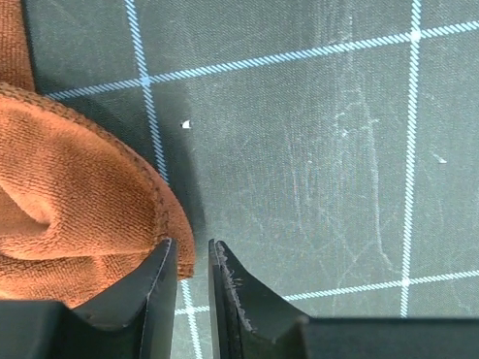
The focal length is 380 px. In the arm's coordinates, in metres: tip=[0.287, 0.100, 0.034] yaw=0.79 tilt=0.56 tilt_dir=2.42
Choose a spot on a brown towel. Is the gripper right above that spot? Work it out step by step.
Brown towel: at (16, 201)
Where the gripper would land: (192, 239)
Gap right in the picture ≈ -0.071 m
Gap up in the picture ≈ 0.017 m
Picture right, in the arm's axes = (cos(yaw), sin(yaw)) = (cos(0.79), sin(0.79)) = (0.704, 0.710)
Picture up, in the arm's axes = (-sin(yaw), cos(yaw)) = (-0.710, 0.704)
Move = gap right × picture right + gap up × picture up = -0.071 × (0.704, 0.710) + 0.017 × (-0.710, 0.704) = (-0.062, -0.038) m
New position = tip + move = (0.287, 0.100) + (-0.062, -0.038) = (0.225, 0.062) m
Distance to move = √((-0.062)² + (-0.038)²) = 0.073 m
Lined up (within 0.02 m)? 0.073 ≥ 0.02, so no
